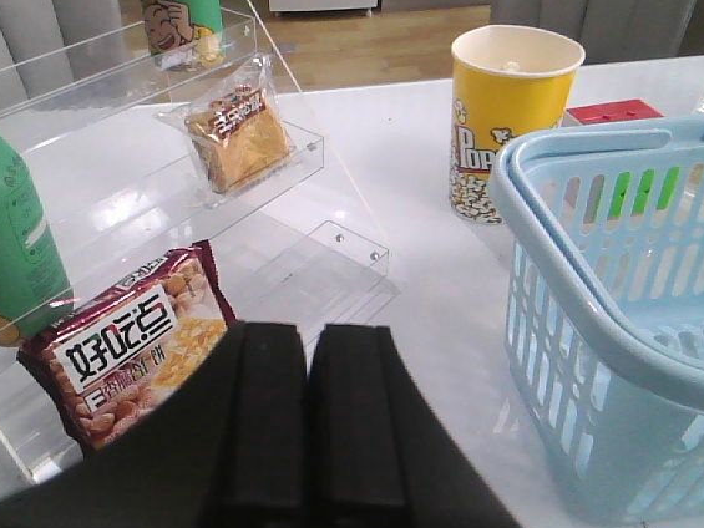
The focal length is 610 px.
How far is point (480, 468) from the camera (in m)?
0.439
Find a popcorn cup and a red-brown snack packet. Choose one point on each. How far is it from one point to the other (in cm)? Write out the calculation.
Popcorn cup: pixel (513, 75), depth: about 53.9 cm
Red-brown snack packet: pixel (109, 361), depth: about 39.5 cm
Offset in the image plane: about 37.9 cm
Depth offset = 53.9 - 39.5 = 14.4 cm
Total distance = sqrt(offset in the image plane^2 + depth offset^2) = sqrt(37.9^2 + 14.4^2) = 40.5 cm
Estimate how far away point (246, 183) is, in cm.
51.9
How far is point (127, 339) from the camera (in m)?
0.403
